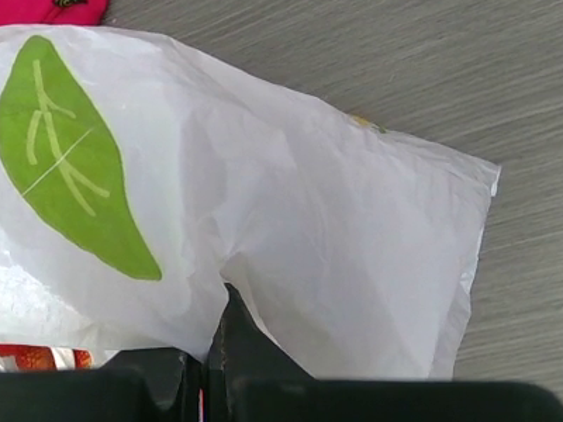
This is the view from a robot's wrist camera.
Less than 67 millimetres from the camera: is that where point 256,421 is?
Yes
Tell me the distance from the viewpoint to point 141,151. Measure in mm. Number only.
113
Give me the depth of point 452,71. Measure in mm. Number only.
322
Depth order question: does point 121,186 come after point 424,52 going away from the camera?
No
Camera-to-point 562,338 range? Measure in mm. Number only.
297
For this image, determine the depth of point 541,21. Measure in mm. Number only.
313
